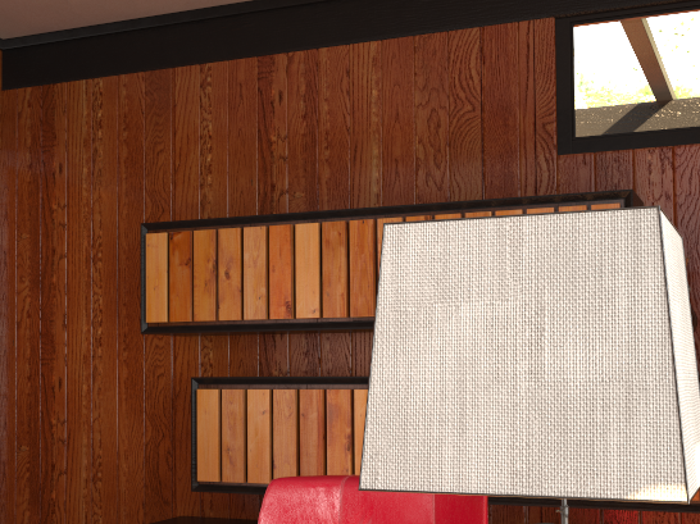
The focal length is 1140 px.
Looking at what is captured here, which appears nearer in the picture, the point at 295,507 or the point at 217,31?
the point at 295,507

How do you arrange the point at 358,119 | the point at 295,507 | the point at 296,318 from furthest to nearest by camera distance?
the point at 358,119, the point at 296,318, the point at 295,507

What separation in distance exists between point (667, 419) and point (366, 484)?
0.30 metres

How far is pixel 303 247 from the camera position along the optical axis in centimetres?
372

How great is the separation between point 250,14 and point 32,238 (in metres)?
1.24

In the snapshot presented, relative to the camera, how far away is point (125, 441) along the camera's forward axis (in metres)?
4.24

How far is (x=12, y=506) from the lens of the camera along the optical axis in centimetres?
440

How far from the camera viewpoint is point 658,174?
3.67m

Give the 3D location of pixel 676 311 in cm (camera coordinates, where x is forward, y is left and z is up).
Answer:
(115, -32, -5)

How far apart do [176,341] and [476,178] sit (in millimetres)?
1258

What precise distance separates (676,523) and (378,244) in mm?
1258

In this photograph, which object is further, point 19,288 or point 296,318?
point 19,288

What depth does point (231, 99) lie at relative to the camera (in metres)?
4.21

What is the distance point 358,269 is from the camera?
3.64 meters

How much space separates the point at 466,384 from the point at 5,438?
367cm

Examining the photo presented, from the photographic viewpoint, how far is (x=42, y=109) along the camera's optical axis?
4.50 meters

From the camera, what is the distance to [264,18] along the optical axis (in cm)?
419

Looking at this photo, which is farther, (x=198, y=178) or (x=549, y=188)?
(x=198, y=178)

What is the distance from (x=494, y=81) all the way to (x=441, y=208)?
0.55 meters

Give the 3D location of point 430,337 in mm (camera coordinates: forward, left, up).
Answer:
(1151, -80, -76)

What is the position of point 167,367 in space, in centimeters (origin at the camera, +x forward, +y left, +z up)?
(421, 68, -39)

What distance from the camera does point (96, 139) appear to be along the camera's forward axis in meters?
4.40

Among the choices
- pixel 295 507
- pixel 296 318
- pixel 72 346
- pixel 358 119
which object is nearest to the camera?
pixel 295 507
